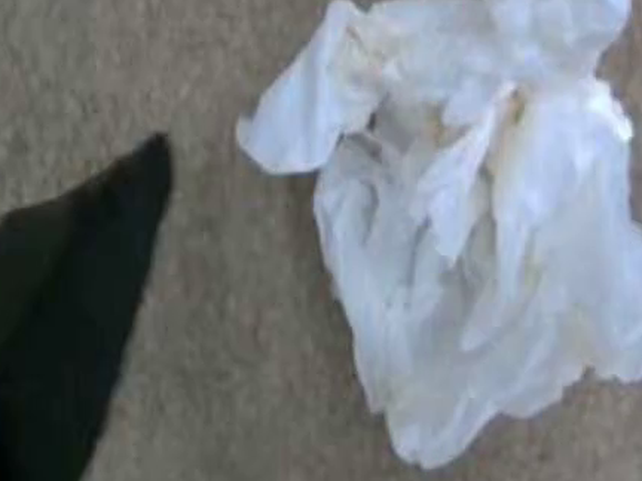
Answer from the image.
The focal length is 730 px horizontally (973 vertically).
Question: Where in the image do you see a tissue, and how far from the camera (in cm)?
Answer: (479, 232), 12.3 centimetres

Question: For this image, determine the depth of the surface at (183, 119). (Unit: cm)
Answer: About 14.0 centimetres.

